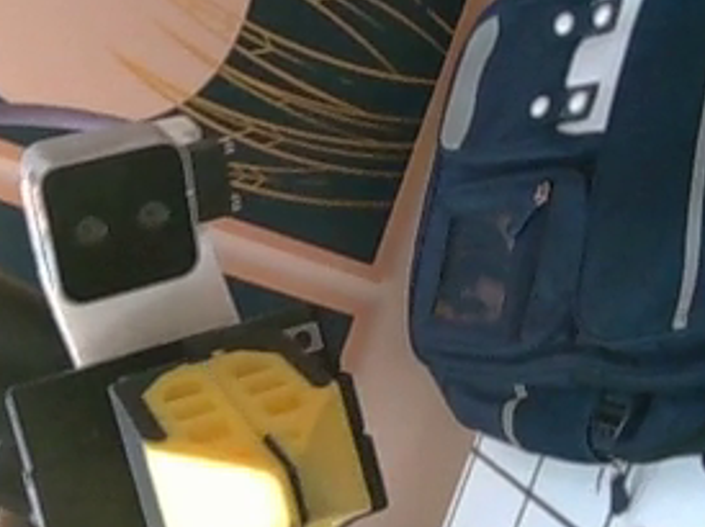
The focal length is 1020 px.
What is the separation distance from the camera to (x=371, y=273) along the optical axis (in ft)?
2.72

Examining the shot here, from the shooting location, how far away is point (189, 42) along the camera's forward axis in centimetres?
77.6

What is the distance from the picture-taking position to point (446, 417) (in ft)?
2.78

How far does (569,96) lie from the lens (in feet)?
2.17

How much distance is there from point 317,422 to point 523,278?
17.13 inches

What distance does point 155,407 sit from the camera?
251 mm

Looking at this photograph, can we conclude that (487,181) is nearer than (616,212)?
No

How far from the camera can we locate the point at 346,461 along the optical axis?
0.24m

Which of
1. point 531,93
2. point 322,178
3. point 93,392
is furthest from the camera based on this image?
point 322,178

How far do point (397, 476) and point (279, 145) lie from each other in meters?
0.29

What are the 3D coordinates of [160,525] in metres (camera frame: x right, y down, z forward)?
(-0.046, 0.063, 0.238)

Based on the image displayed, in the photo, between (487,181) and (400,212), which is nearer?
(487,181)

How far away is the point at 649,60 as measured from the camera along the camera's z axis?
0.59m

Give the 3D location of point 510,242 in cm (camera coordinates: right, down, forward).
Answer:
(10.3, -1.3, 67.4)

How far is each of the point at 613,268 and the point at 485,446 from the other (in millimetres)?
266

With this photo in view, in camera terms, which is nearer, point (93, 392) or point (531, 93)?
point (93, 392)

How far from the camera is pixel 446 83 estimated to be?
2.721ft

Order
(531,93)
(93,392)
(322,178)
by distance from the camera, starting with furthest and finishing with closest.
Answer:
(322,178) > (531,93) > (93,392)

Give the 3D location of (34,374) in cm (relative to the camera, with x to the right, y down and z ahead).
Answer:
(-11.0, 3.8, 34.3)

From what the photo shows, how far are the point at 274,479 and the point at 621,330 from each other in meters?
0.36

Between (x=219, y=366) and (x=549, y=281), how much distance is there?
0.39 meters

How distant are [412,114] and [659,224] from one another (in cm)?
32.5

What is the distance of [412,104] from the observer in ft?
2.70
